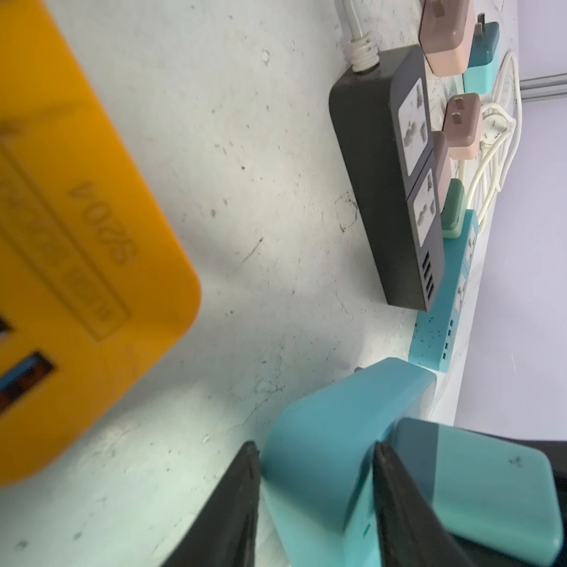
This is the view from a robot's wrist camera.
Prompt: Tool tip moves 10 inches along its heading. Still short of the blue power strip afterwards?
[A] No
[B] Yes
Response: [A]

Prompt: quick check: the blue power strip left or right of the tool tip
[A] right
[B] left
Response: [A]

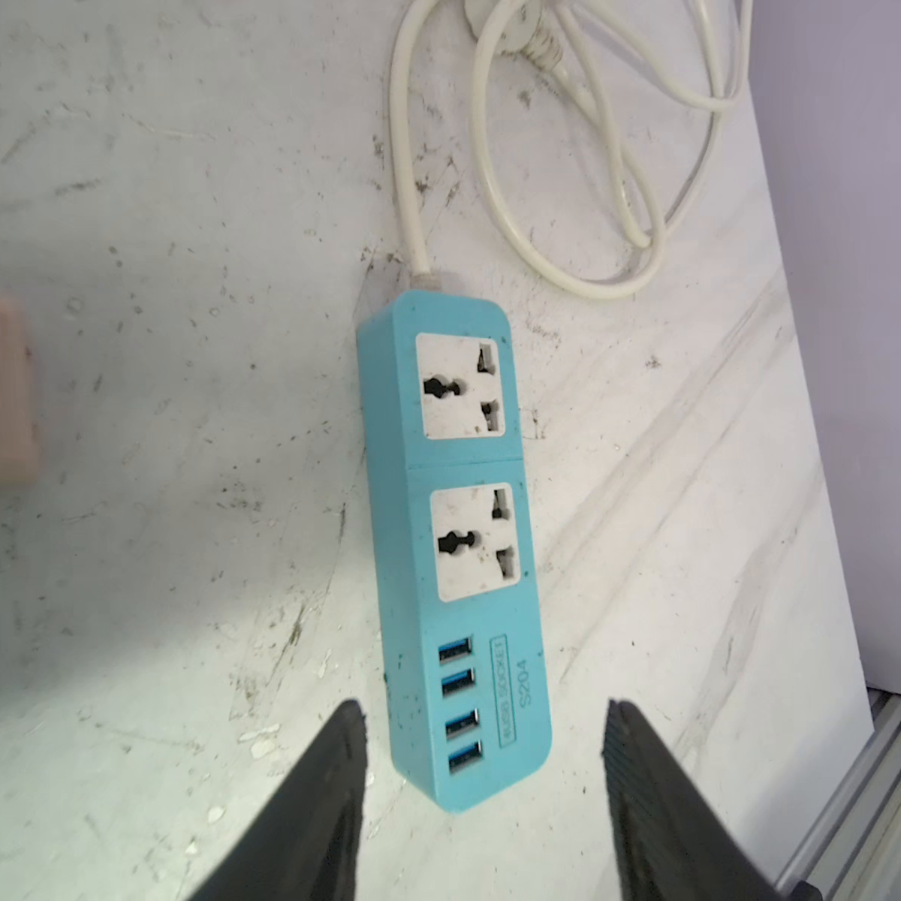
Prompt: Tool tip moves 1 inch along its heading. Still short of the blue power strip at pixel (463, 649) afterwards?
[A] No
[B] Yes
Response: [B]

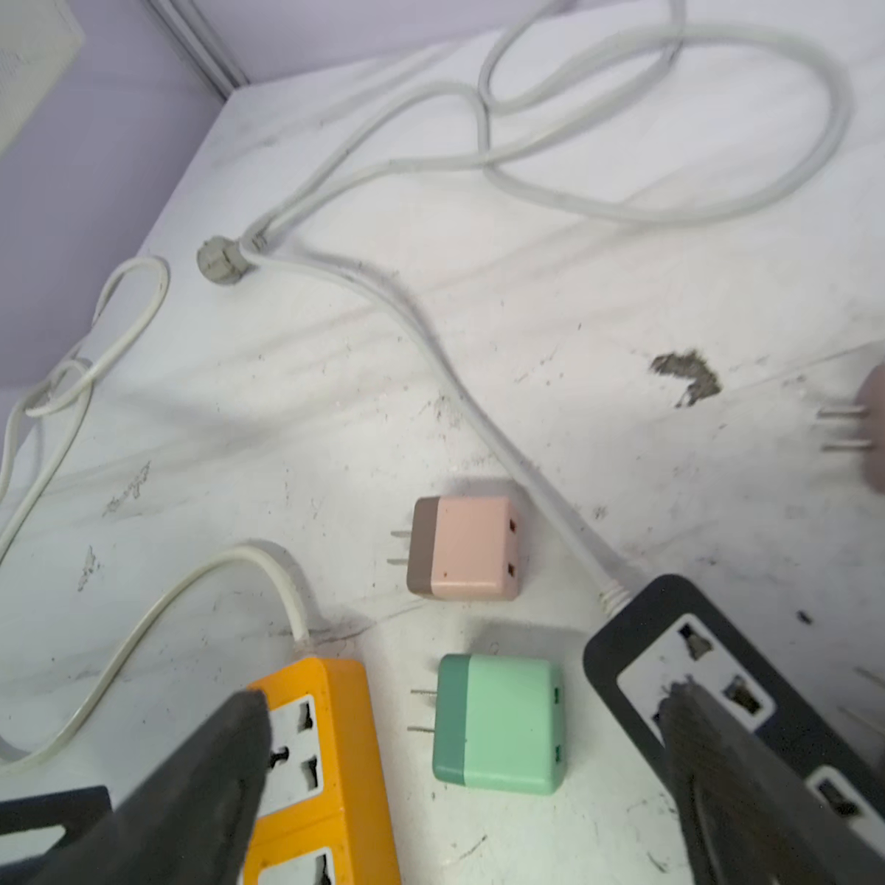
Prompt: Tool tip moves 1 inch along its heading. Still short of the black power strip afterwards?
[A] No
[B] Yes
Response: [B]

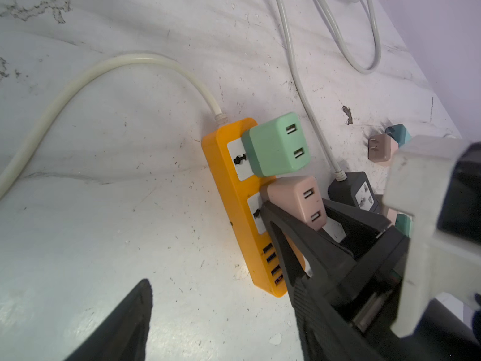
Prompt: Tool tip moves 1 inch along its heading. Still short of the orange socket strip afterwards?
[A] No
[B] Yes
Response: [B]

